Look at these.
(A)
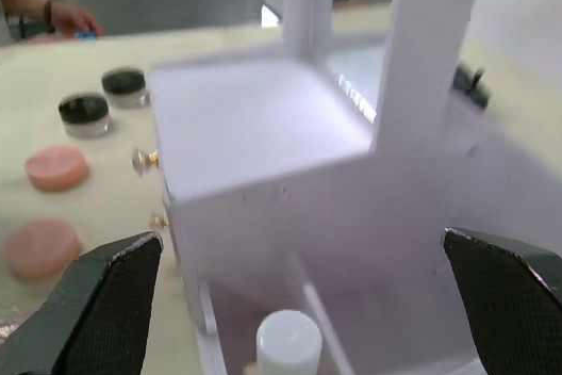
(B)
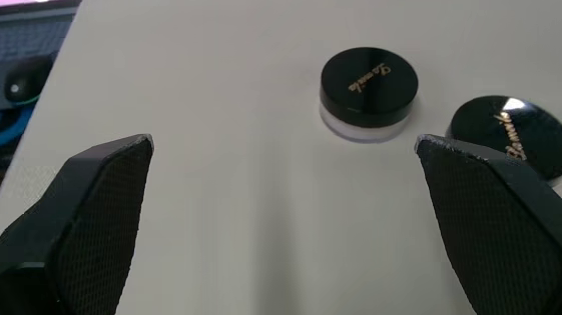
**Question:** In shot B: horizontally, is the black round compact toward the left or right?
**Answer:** right

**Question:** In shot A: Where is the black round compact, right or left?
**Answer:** left

